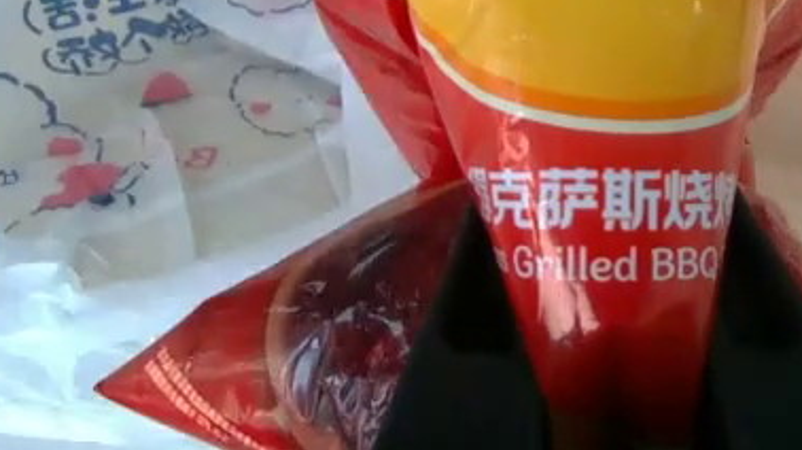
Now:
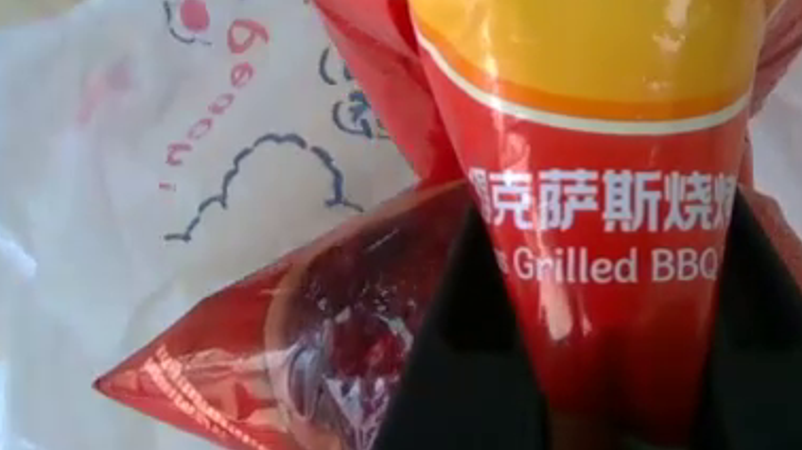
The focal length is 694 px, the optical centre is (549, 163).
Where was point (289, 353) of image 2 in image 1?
moved
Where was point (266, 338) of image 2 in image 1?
on the gripper
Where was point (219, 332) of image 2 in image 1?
on the gripper
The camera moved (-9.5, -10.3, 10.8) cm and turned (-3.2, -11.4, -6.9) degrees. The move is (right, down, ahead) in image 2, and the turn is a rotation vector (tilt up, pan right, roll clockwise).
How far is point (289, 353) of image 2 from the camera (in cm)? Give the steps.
In image 1: it moved, so can't triangulate
Depth ≈ 8.7 cm
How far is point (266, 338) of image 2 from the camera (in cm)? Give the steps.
In image 1: it moves with the camera, so can't triangulate
Depth ≈ 8.8 cm
